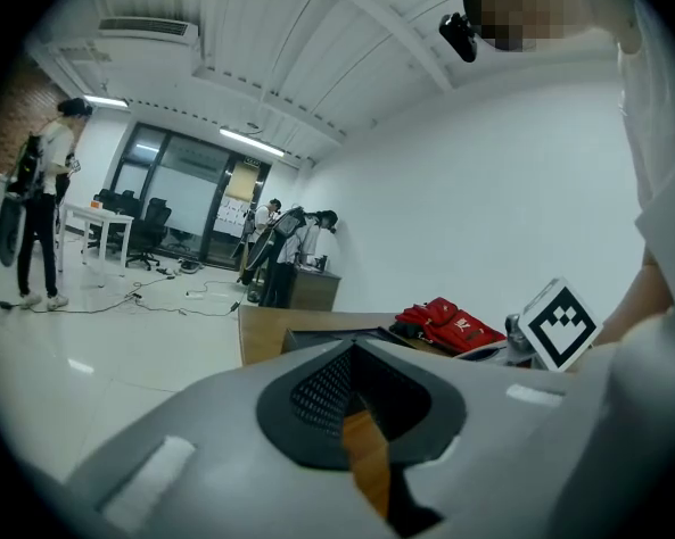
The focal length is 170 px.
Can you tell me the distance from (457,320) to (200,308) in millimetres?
2195

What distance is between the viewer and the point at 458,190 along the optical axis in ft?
2.95

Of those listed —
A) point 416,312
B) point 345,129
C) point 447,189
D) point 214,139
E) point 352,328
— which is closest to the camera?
point 352,328

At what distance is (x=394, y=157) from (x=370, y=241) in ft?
2.84

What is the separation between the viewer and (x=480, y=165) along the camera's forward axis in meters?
0.77

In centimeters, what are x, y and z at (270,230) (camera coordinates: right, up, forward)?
(-62.2, 35.8, 151.2)

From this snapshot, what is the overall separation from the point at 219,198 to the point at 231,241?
36.91 inches

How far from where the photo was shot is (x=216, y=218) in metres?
3.07

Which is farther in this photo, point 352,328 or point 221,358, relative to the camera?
point 221,358

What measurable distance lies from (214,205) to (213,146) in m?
1.28

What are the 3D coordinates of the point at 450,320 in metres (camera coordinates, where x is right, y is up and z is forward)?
(0.458, -0.214, 0.613)

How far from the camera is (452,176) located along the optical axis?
935mm

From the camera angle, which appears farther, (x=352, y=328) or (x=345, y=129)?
(x=345, y=129)

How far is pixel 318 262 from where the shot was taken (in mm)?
2031

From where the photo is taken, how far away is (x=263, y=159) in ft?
10.45

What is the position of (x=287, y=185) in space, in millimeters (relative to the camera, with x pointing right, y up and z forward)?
(-1107, 1810, 3433)

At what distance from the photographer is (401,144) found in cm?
134.0

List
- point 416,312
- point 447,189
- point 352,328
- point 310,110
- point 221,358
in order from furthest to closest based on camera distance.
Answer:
point 310,110
point 221,358
point 447,189
point 416,312
point 352,328

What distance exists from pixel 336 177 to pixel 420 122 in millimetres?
1313

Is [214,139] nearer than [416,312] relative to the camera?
No

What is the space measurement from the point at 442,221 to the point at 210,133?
167.91 inches

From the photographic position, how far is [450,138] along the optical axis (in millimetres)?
944

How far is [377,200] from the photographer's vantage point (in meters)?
1.51
